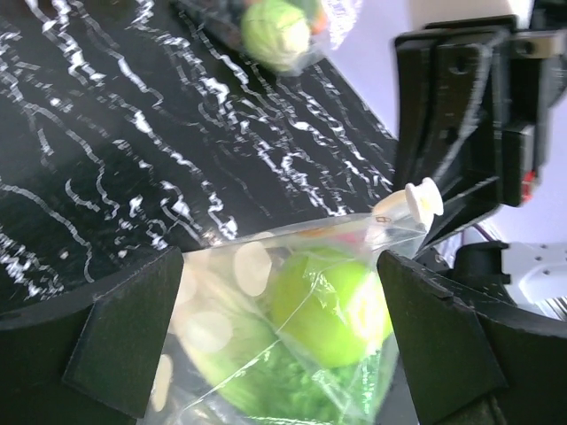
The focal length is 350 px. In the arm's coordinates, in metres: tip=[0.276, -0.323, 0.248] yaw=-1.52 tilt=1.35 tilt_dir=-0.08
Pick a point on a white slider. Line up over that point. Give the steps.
White slider: at (416, 202)
Going straight down, the gripper lands at: (153, 325)
Error right in the picture ≈ 0.063 m
Error up in the picture ≈ 0.035 m
Picture right, in the arm's axes = (cos(yaw), sin(yaw)) = (cos(-1.52), sin(-1.52)) = (0.051, -0.999)
Picture up, in the arm's axes = (-sin(yaw), cos(yaw)) = (0.999, 0.051)
Move = error right × picture right + error up × picture up = 0.063 × (0.051, -0.999) + 0.035 × (0.999, 0.051) = (0.038, -0.061) m
New position = tip + move = (0.276, -0.323) + (0.038, -0.061) = (0.314, -0.384) m
Distance to move = √(0.038² + (-0.061)²) = 0.072 m
Already lined up (within 0.02 m)? 0.072 ≥ 0.02, so no
